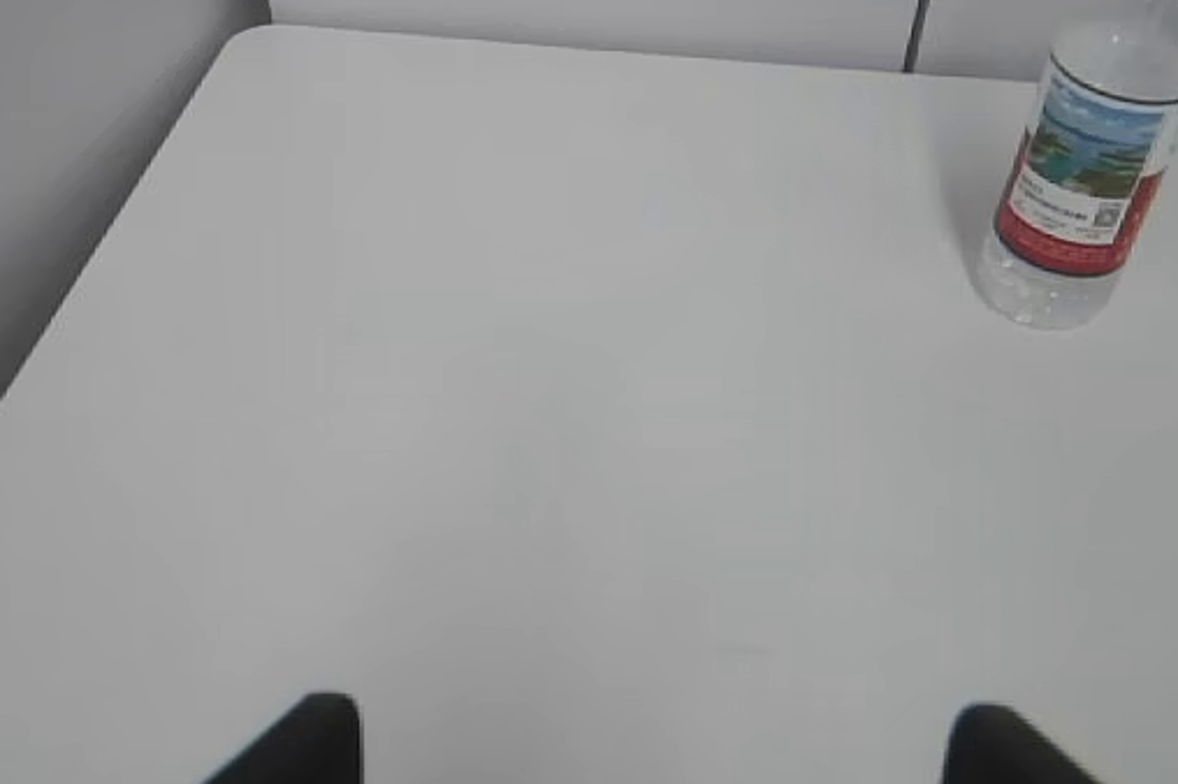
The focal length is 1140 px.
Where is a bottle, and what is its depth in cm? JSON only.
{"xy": [1123, 82], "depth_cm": 45.3}
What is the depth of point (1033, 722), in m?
0.39
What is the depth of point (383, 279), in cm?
53.7
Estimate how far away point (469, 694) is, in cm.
38.7
